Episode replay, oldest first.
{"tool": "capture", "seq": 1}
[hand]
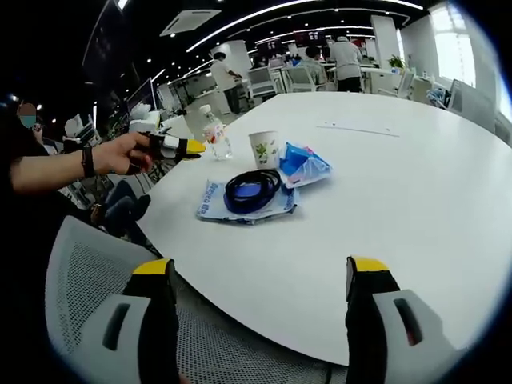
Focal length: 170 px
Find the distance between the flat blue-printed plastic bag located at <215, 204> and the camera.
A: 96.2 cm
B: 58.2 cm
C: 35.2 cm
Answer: C
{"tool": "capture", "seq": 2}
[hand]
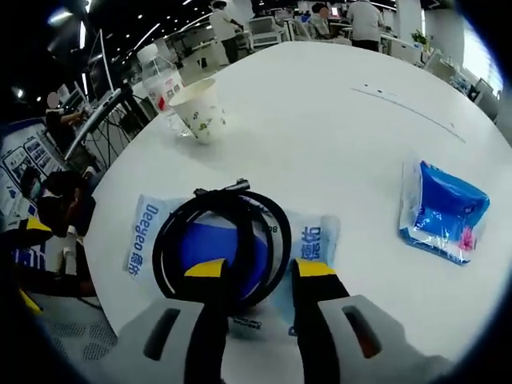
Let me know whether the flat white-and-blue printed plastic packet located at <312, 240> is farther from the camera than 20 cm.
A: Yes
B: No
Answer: B
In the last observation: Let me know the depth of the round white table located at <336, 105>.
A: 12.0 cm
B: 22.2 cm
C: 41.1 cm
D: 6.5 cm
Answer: B
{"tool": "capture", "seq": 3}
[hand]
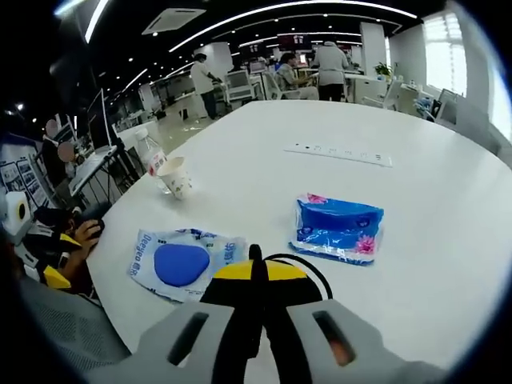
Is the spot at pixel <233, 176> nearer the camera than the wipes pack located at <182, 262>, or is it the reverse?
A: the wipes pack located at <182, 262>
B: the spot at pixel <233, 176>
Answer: A
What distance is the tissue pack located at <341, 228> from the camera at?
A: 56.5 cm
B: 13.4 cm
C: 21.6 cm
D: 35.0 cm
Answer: C
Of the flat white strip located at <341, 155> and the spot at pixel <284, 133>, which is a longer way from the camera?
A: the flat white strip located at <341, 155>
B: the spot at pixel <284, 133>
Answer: B
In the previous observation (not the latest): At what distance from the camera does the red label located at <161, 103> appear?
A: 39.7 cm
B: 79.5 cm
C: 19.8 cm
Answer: C
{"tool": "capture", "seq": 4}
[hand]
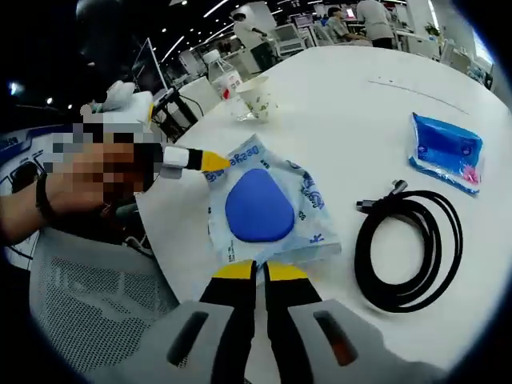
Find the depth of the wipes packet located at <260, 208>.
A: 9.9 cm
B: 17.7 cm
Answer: B
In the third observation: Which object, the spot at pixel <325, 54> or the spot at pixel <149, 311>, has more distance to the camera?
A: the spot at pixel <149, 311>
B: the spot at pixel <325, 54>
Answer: B
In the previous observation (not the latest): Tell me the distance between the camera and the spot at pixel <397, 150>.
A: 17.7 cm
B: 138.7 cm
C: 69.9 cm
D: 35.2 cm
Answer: D
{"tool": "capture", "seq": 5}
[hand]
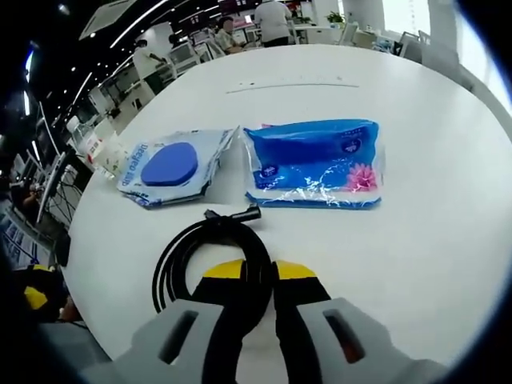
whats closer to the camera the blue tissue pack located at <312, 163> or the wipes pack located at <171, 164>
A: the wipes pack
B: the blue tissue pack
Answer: B
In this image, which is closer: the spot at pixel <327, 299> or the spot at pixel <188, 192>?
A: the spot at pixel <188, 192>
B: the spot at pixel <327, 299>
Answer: B
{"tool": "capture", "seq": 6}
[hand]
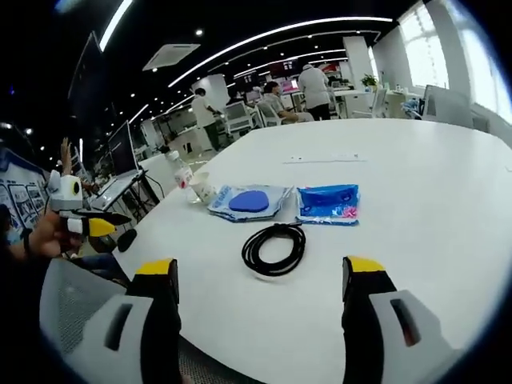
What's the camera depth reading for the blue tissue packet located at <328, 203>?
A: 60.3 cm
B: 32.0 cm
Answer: B
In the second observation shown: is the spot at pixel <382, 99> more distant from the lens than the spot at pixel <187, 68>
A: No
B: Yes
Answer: A
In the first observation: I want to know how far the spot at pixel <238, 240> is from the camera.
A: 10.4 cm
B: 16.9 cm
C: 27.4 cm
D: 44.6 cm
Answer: C
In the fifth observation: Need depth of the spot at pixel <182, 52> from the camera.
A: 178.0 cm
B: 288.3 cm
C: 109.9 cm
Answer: A
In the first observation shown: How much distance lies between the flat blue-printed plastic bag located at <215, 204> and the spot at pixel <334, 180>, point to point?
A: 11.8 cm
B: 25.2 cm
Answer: B
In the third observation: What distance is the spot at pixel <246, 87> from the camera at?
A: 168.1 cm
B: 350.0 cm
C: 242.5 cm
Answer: C
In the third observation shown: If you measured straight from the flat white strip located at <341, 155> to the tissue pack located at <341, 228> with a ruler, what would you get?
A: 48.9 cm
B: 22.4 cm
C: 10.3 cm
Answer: B
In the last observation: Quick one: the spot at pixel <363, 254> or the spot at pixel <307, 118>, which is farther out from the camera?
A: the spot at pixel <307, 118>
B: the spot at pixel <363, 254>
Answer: A
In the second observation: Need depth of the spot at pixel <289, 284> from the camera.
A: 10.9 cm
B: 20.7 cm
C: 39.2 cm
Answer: A
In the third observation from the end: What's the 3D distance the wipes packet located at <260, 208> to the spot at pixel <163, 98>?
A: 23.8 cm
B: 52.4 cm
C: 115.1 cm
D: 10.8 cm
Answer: B
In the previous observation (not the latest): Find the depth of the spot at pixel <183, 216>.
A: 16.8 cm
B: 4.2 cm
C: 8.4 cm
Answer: A
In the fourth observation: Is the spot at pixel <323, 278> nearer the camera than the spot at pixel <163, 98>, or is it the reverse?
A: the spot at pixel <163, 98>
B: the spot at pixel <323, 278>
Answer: B
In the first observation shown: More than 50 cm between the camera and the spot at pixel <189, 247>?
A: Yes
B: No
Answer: B
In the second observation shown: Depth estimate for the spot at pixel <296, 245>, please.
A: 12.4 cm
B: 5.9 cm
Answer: A
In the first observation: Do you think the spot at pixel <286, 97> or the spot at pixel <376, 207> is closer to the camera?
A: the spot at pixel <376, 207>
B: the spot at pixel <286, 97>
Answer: A
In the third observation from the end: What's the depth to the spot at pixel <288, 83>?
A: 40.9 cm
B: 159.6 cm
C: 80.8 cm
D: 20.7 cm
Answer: A
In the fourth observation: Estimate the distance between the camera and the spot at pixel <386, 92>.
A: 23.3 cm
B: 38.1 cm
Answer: A
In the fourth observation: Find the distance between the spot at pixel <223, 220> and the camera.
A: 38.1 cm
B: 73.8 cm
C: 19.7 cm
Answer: C
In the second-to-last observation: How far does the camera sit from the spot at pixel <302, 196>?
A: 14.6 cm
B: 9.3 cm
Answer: A
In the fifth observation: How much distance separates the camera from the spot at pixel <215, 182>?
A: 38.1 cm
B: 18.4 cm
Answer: B
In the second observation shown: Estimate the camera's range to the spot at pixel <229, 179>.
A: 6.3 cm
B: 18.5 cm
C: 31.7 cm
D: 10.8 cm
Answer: B
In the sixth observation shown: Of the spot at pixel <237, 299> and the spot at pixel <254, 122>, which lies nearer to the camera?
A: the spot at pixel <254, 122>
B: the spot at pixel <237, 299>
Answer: B
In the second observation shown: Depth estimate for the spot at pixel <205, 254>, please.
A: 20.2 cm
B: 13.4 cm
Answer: B
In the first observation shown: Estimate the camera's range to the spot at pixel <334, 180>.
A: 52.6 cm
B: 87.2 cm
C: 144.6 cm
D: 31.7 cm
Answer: D
